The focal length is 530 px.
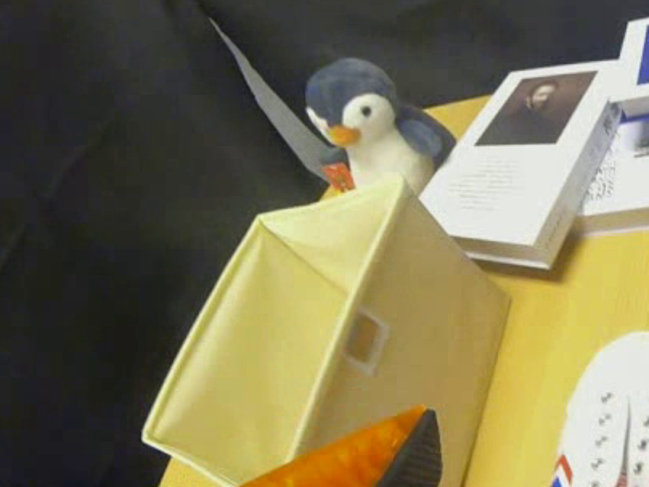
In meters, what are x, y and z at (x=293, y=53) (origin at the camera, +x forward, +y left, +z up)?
(1.018, 0.091, 0.423)

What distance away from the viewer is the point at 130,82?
990mm

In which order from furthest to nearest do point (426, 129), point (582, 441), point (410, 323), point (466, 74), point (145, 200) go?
point (145, 200) > point (466, 74) > point (426, 129) > point (410, 323) > point (582, 441)

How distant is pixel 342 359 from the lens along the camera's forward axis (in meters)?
0.30

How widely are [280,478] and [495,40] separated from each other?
0.80 metres

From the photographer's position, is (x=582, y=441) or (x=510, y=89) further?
(x=510, y=89)

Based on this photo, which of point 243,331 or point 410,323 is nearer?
point 410,323

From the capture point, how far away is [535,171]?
441 mm

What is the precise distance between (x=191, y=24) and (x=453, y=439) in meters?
1.06

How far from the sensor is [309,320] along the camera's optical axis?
1.713ft

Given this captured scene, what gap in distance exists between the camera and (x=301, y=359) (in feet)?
1.66

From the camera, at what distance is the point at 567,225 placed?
0.42 m

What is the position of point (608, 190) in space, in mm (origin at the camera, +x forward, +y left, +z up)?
(416, -249, 54)

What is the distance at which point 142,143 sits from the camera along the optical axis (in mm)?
1022

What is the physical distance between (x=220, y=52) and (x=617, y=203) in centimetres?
97.2

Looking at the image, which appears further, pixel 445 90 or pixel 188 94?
pixel 188 94

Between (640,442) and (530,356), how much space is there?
0.16m

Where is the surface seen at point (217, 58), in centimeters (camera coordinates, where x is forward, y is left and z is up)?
(110.5, 27.1, 44.1)

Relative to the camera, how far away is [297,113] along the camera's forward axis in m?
1.17

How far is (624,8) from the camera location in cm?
57.3

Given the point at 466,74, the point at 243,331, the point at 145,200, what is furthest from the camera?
the point at 145,200

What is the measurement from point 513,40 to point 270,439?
2.316 feet

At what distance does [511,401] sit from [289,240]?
0.26 meters
